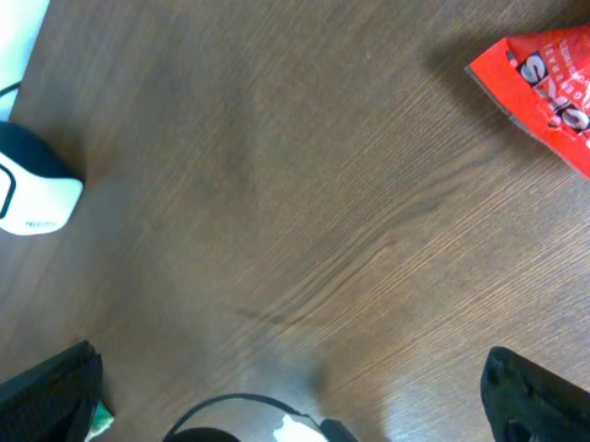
Move the end effector until it points at the red snack bag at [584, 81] — how far in each direction, sideways and vertical (cm)? Format: JSON Use signs: + is right and down.
Answer:
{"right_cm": 15.4, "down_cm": -5.1}
how far ahead of the gripper tips is the red snack bag along its axis
Report lengths in cm. Format: JSON
Answer:
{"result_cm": 14.9}
